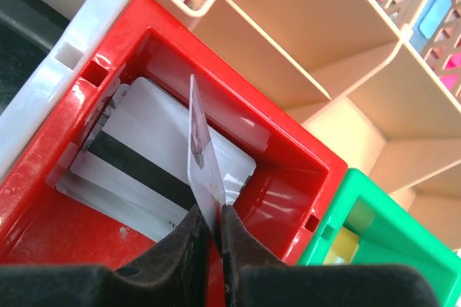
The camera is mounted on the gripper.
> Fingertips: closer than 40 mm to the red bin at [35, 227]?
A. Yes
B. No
B.
